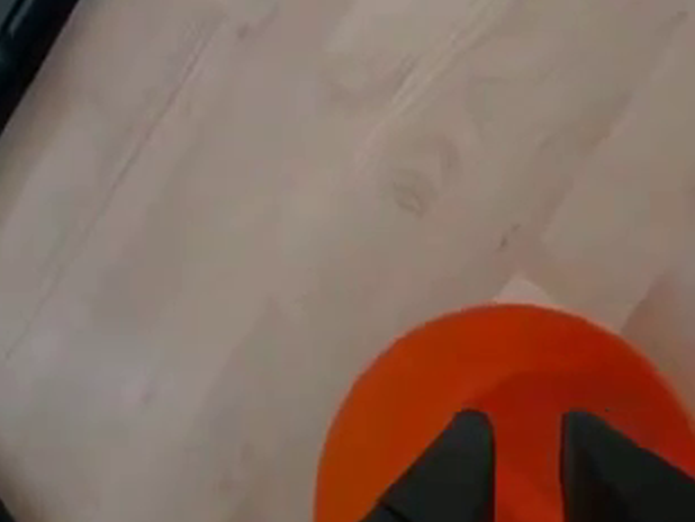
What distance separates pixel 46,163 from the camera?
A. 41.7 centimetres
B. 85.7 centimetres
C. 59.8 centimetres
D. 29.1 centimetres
A
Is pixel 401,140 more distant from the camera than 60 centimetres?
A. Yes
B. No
B
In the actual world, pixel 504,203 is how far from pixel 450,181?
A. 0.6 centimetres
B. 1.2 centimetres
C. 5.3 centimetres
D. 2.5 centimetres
D
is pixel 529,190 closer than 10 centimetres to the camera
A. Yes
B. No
B
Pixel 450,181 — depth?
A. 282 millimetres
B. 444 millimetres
A
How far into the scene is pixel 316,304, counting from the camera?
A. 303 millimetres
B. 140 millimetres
A
